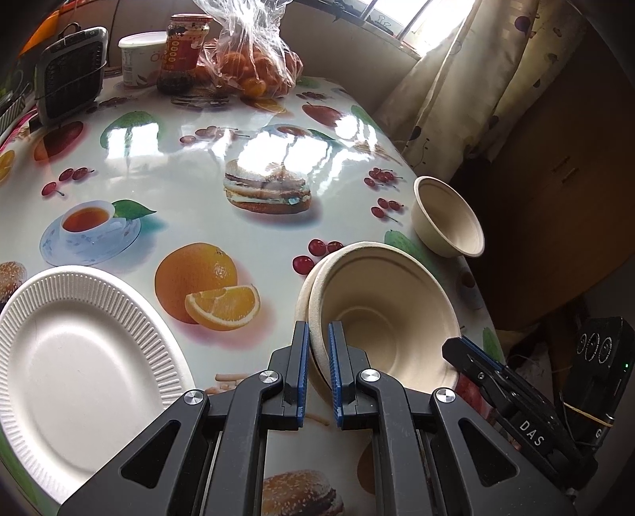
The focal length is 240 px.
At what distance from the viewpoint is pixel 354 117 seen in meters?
0.415

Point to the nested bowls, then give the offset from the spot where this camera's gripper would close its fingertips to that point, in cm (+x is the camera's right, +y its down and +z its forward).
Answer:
[381, 313], offset (5.5, 0.4, 6.6)

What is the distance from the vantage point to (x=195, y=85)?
28.0cm

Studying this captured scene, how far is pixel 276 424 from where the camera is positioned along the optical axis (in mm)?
67

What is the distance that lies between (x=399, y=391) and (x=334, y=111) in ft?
1.574

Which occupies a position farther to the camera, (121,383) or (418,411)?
(121,383)

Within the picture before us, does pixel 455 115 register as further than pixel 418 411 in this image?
Yes

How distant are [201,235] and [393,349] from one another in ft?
0.608

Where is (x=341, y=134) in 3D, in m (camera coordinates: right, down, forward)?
(0.042, -0.220, 0.365)

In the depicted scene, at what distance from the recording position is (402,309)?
0.193m

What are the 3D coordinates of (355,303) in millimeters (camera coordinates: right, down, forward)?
(31, 29, 187)

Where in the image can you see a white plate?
(75, 365)

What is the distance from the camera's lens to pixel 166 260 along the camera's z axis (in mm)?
160

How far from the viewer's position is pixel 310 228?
23.6 centimetres

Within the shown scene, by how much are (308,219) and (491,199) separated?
89.7cm

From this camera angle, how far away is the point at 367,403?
71 mm

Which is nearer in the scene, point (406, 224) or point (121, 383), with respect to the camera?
point (121, 383)

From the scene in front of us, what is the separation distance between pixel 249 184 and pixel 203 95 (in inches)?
8.53

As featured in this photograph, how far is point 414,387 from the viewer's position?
0.160m
